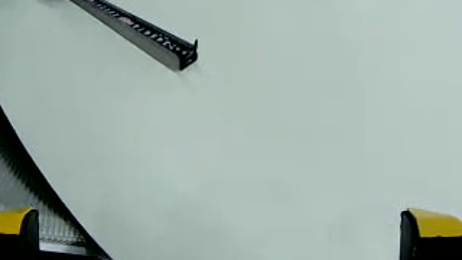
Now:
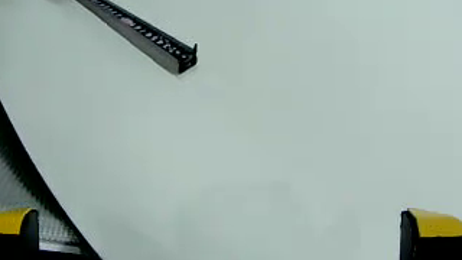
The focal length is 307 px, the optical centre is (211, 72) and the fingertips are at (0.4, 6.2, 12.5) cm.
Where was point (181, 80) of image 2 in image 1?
[182, 76]
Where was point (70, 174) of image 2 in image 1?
[70, 170]
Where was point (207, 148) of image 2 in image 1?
[212, 141]
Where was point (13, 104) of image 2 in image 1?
[12, 104]
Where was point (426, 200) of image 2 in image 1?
[426, 196]
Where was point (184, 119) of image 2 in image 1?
[187, 114]
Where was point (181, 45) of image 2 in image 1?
[181, 42]
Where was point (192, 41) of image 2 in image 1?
[192, 37]
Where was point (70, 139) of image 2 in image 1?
[72, 137]
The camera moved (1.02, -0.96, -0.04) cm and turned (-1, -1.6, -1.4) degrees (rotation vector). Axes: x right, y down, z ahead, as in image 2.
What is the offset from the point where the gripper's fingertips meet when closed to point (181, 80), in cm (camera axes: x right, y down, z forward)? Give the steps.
In image 1: (182, 76)
Lens distortion: small
Corrected for the turn = (182, 76) rotated by (1, 1.6, 1.4) degrees = (191, 70)
Disparity in x = 191 - 181 = 10 px
Pixels from centre = 191 - 211 = -20 px
Depth = (focal length * move right - pixels from centre * move ahead) / disparity = (307 * 1.02 - (-20) * (-0.04)) / 10 = (313.14 - 0.8) / 10 = 312.34 / 10 = 31.2 cm
Right of the camera = (x - centre x) * depth / focal length = (181 - 211) * 31.2 / 307 = -3.0 cm
Down from the camera = (y - centre y) * depth / focal length = (80 - 72) * 31.2 / 307 = 0.8 cm
Offset = (right, down, depth) - fingertips = (-3.0, 0.8, 31.2) - (0.4, 6.2, 12.5) = (-3.4, -5.4, 18.7) cm
Between the fingers? no
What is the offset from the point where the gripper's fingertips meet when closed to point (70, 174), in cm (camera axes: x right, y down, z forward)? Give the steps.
In image 1: (70, 170)
Lens distortion: too large to triangulate
Estimated depth ~ 22.0 cm
Right of the camera ~ -11.5 cm
Down from the camera ~ 8.3 cm
Offset = (right, down, depth) - fingertips = (-11.5, 8.3, 22.0) - (0.4, 6.2, 12.5) = (-11.9, 2.1, 9.5) cm
Between the fingers? no
